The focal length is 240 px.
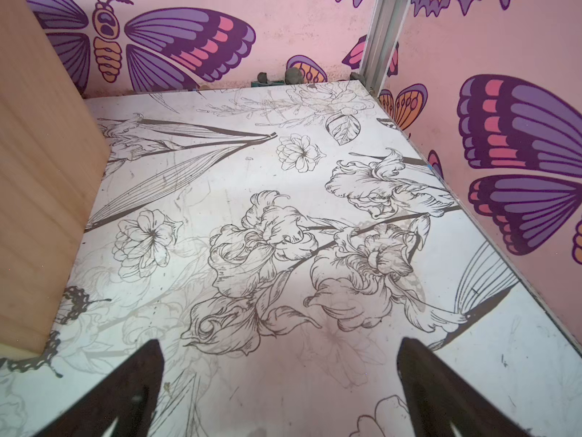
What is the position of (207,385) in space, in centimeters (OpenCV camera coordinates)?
(-5.1, 9.4, 14.9)

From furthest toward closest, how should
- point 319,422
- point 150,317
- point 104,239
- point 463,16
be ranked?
point 463,16 > point 104,239 > point 150,317 > point 319,422

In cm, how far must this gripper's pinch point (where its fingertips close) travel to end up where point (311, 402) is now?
7.5

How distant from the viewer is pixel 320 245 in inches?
8.34

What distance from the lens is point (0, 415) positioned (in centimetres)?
13.3

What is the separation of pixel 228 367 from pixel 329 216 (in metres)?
0.140

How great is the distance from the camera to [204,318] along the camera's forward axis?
17.1 centimetres

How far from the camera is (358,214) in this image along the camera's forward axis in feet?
0.768

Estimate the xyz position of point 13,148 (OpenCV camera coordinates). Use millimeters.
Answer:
(-176, -41, 148)

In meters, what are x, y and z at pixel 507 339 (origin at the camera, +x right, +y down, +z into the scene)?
(0.149, 0.078, 0.176)

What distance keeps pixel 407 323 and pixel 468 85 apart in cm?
26.0

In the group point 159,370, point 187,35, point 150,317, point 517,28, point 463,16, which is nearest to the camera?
point 159,370

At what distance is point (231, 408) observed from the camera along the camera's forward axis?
0.143 meters

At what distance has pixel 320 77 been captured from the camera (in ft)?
1.387

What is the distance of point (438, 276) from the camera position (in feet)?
0.660

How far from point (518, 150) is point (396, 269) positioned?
0.560 ft

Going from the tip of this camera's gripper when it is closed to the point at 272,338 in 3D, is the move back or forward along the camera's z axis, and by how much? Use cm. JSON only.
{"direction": "forward", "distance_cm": 7.0}

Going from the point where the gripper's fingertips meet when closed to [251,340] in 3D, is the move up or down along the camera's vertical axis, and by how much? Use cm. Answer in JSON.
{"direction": "down", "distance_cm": 2.7}

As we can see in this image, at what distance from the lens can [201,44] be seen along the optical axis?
1.154ft

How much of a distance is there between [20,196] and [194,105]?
0.749 feet

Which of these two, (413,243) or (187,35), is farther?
(187,35)

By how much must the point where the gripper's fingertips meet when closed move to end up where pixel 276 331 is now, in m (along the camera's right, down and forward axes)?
(-0.008, 0.023, 0.073)

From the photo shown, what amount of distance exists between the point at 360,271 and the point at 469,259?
0.313 feet

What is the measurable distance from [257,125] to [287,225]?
0.497 feet

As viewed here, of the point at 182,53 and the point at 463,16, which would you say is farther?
the point at 182,53

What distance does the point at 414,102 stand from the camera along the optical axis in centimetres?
36.6

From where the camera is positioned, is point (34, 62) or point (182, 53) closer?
point (34, 62)
